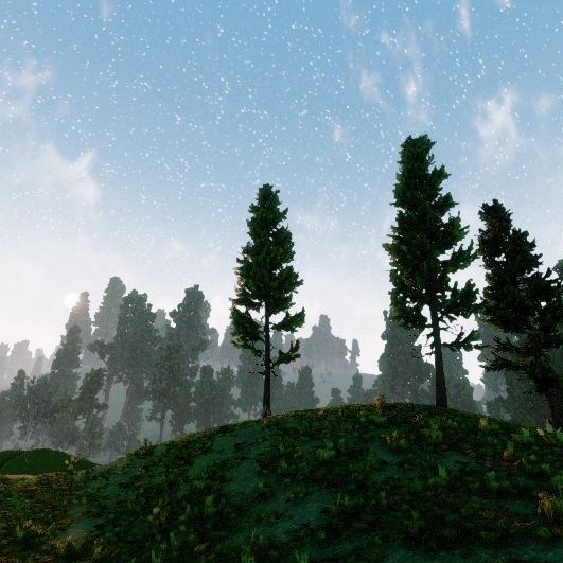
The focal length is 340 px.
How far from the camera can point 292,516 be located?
8.12 meters

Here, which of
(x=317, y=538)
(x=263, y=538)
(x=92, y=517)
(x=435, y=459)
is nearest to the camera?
(x=317, y=538)

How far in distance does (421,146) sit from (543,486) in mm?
18738

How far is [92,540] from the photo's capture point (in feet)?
32.6

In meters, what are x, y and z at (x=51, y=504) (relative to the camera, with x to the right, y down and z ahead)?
(-8.42, 8.11, 12.34)

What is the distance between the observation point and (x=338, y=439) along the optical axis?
12.5 meters

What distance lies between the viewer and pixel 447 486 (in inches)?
295

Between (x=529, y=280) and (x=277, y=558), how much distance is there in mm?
21897

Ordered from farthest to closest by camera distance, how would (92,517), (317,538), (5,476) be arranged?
(5,476) → (92,517) → (317,538)

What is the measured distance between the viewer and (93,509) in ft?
38.8

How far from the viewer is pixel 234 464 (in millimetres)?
12765

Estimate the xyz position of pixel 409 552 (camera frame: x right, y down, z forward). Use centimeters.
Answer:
(195, 414, 535)

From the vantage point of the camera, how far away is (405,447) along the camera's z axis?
10660mm

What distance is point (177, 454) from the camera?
1546 centimetres

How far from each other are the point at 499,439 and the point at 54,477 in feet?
57.7

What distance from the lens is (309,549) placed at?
6313 millimetres

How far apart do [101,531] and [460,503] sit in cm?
1033

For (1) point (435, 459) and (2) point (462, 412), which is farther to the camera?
(2) point (462, 412)

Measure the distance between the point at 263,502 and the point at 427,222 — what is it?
52.6ft

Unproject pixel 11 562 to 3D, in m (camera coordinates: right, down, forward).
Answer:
(-6.77, 7.01, 8.44)

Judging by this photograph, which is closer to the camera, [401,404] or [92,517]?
[92,517]

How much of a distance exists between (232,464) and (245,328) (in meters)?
8.08

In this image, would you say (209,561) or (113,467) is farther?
(113,467)
